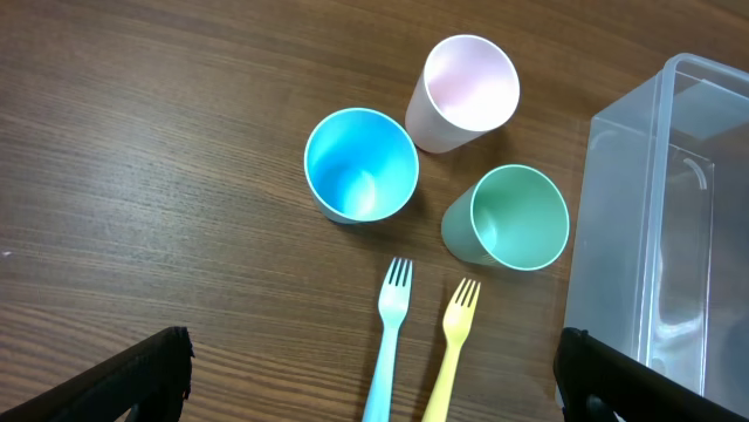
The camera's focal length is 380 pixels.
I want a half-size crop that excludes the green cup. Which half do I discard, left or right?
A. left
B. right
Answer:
B
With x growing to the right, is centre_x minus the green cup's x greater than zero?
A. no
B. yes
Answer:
A
